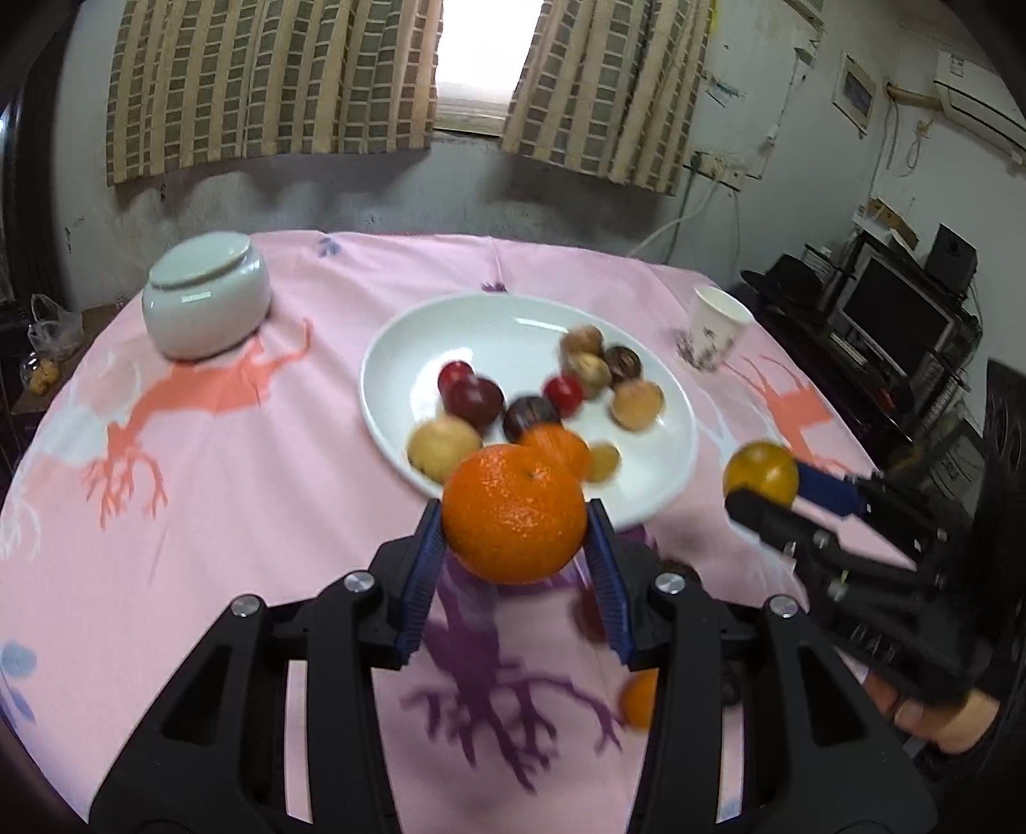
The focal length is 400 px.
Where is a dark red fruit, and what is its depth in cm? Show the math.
Pixel: (564, 392)
Endpoints: (552, 378), (578, 409)
Apparent size = sqrt((578 - 552)^2 + (409 - 378)^2) = 40 px
Physical size: about 3.0 cm
Distance from the camera = focal length * physical size / apparent size = 400 * 3.0 / 40 = 30.0 cm
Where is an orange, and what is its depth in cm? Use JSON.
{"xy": [514, 516], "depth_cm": 10.2}
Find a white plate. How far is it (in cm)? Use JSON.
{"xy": [504, 334], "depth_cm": 35.9}
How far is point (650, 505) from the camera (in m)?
0.216
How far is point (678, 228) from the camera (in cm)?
100.8
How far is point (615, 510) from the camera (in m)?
0.239
